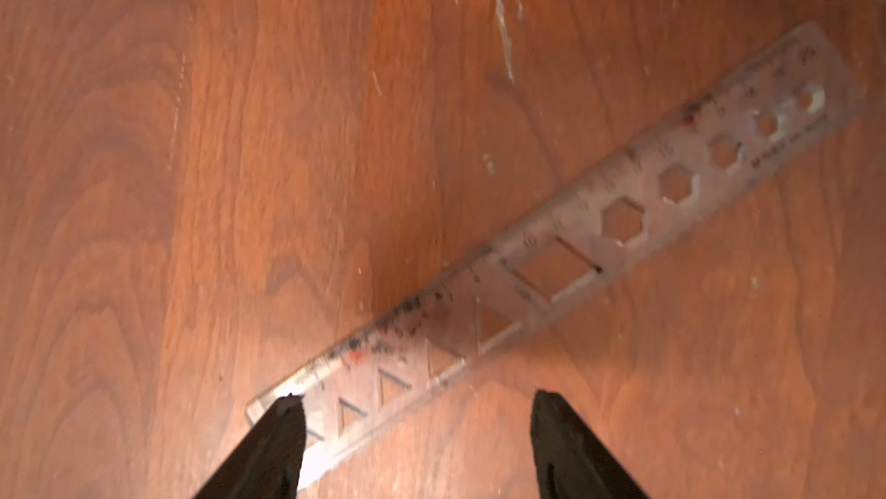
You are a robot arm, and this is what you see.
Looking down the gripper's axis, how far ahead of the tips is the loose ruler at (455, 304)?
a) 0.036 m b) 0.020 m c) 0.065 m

a)

